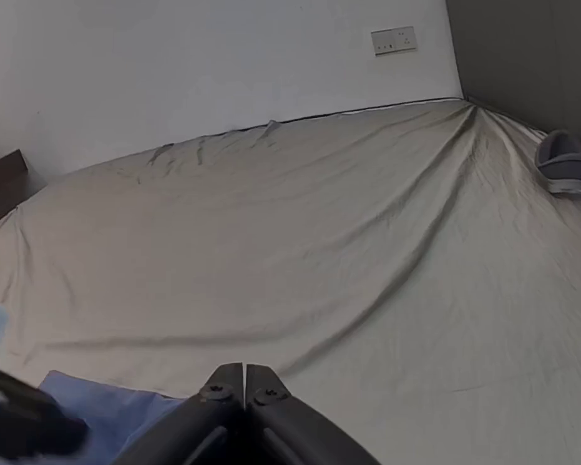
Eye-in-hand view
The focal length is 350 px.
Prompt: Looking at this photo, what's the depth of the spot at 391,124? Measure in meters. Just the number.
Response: 1.062

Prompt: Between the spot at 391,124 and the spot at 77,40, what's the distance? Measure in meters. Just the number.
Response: 1.446

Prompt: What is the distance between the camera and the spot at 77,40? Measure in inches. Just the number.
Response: 51.0

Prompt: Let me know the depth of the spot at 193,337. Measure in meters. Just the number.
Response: 0.410

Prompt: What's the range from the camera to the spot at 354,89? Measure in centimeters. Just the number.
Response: 136.2

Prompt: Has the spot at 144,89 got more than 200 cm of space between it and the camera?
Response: nope

